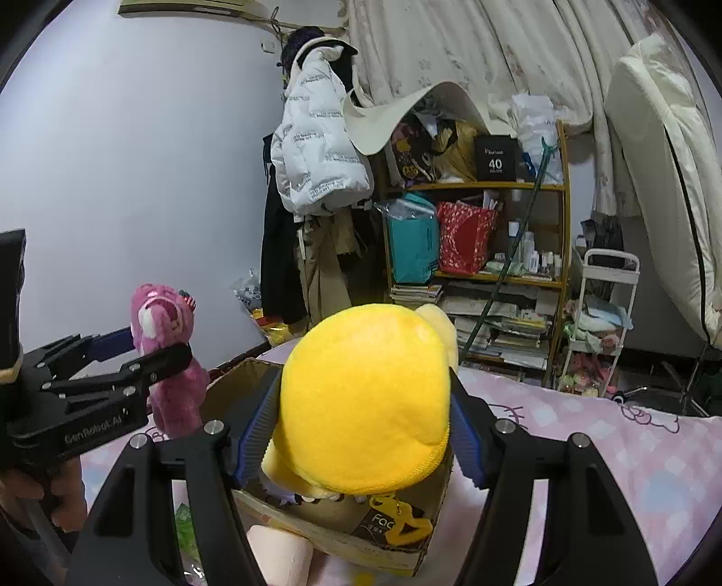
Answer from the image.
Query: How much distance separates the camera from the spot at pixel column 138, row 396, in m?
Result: 0.095 m
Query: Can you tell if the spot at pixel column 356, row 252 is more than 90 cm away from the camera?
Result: Yes
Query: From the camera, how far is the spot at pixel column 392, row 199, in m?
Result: 0.967 m
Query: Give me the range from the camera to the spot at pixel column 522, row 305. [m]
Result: 0.923 m
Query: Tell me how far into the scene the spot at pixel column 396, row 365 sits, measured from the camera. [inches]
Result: 3.9 in
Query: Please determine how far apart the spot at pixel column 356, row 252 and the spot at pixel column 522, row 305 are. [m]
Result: 0.712 m
